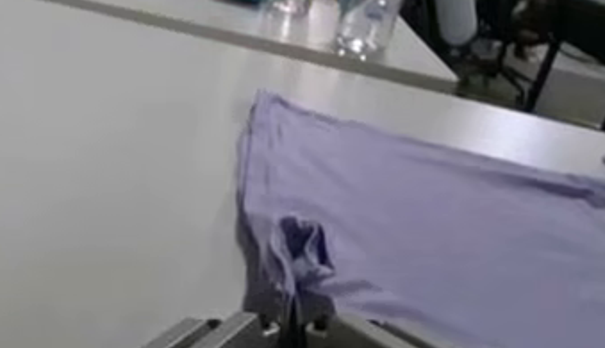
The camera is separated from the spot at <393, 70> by 70.9 cm.
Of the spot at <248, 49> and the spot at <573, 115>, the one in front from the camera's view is the spot at <248, 49>.
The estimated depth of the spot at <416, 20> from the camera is 259.9 cm.
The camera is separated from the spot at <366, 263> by 31.8 cm.
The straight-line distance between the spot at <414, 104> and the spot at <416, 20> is 211.9 cm.
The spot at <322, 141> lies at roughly 44.4 cm from the camera.
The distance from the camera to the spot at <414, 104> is 60.2 cm.
